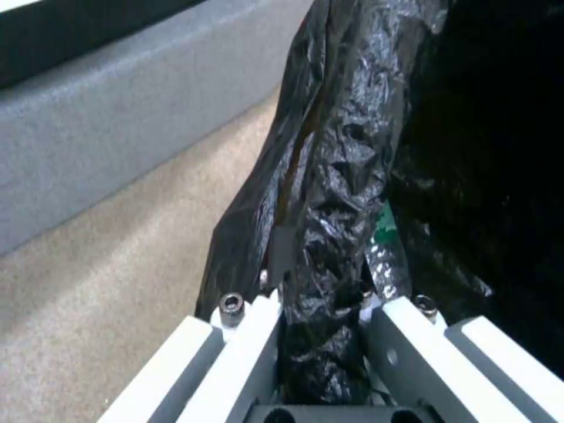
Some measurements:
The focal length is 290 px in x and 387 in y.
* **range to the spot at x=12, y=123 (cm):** 29
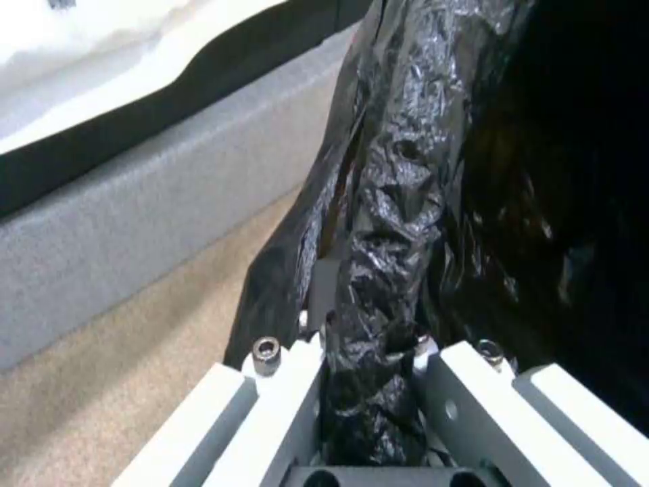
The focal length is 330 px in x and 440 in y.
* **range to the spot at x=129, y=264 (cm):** 42
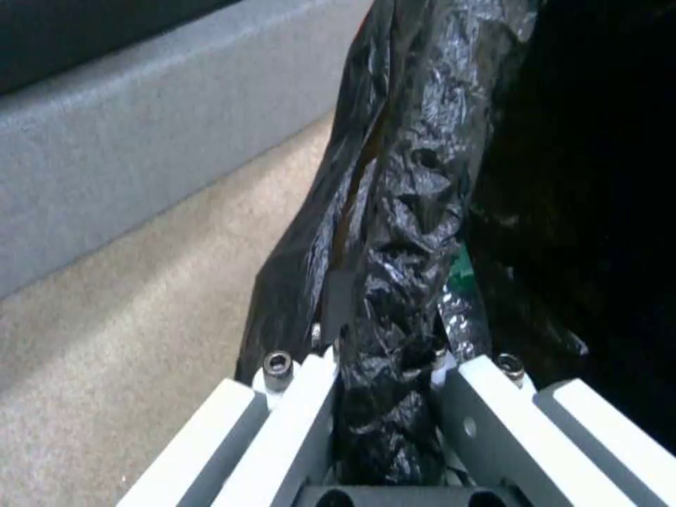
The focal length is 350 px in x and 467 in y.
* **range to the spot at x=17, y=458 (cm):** 33
